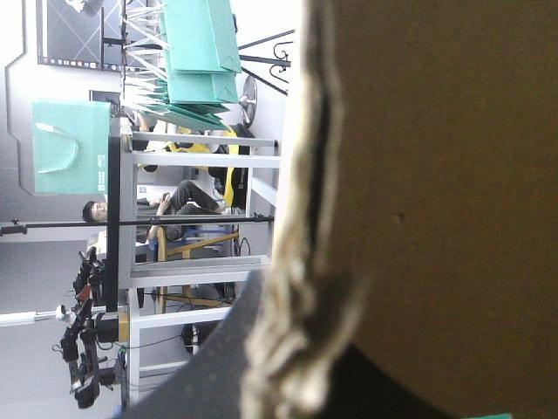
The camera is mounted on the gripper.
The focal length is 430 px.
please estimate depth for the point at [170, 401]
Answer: 6 cm, roughly.
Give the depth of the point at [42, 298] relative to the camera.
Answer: Its depth is about 370 cm.
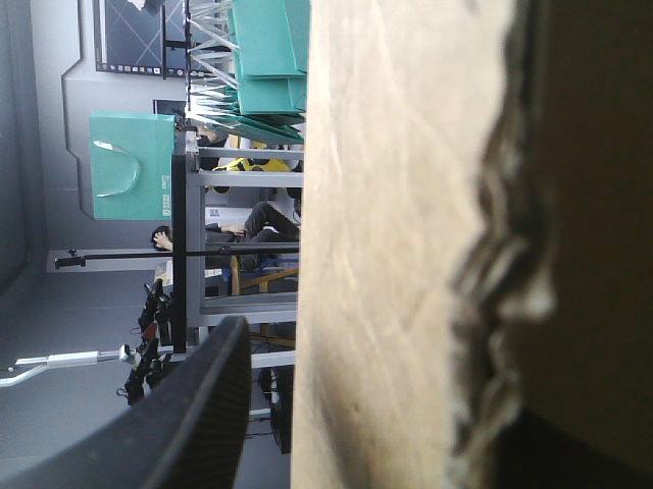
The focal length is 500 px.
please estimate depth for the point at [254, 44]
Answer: 185 cm, roughly.
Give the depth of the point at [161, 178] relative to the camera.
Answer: Its depth is about 207 cm.
